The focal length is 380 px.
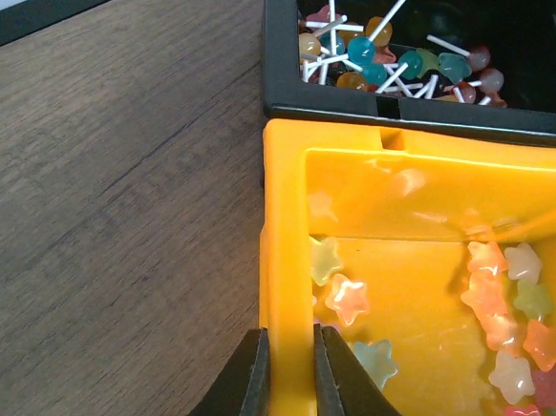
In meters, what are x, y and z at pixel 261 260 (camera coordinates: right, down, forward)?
(-0.007, 0.023, 0.162)

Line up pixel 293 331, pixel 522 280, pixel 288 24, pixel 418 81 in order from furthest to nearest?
pixel 418 81 → pixel 522 280 → pixel 288 24 → pixel 293 331

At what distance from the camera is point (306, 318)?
91 millimetres

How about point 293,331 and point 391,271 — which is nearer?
point 293,331

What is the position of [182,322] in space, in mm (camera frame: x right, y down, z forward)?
(-38, 46, 149)

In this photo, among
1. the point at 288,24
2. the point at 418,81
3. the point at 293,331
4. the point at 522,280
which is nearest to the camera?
the point at 293,331

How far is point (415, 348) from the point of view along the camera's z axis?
0.515 ft

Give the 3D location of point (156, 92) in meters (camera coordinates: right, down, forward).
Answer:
(-0.059, -0.056, 0.182)

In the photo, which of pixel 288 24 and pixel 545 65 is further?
pixel 545 65

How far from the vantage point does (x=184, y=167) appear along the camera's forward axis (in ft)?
0.564

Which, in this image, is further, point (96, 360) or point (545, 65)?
point (545, 65)

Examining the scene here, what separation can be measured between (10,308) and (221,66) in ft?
0.465

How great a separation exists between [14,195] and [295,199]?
12.3 cm

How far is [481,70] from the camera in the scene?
0.665ft

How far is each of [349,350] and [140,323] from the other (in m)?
0.099

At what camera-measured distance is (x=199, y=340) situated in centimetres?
14.8

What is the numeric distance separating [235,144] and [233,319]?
81 millimetres

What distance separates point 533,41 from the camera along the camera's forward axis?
18.2 cm

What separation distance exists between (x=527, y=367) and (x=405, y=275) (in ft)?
0.219

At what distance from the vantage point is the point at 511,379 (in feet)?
0.516

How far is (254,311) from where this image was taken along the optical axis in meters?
0.156

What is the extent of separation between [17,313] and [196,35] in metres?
0.152

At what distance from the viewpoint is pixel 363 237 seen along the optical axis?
0.554ft
